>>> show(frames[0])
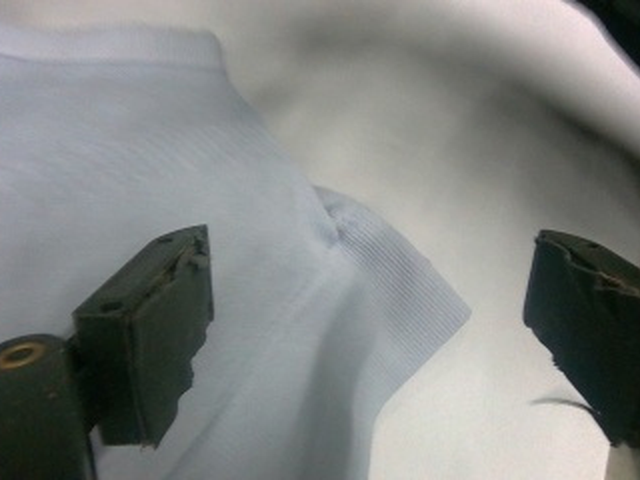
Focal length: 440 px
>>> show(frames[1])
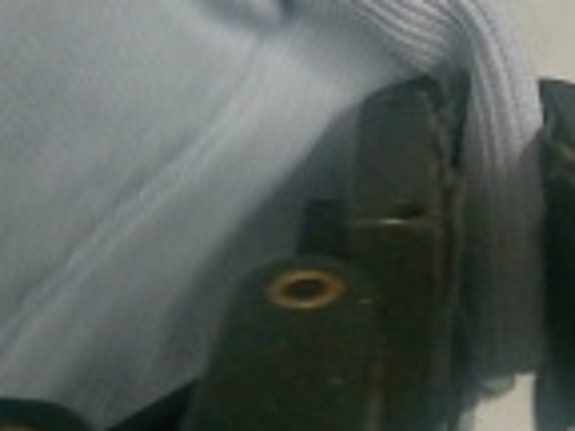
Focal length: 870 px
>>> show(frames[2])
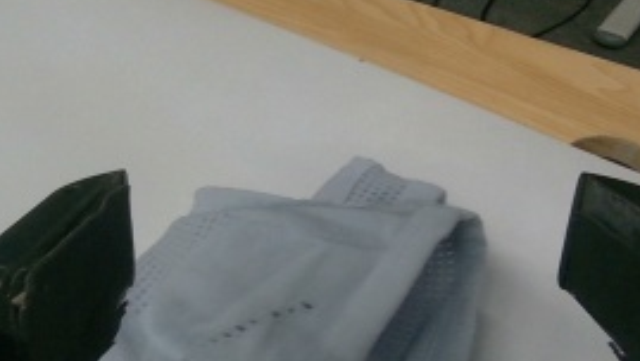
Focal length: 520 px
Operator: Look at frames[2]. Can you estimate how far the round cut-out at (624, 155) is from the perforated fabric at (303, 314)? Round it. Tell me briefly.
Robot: Straight line: 22 centimetres.
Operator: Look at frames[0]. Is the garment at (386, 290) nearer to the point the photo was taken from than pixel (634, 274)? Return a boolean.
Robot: false
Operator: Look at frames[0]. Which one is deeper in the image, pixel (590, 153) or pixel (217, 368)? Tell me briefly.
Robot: Probably pixel (590, 153).
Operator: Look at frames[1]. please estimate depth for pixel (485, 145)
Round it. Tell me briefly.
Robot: It's roughly 10 centimetres from the lens.
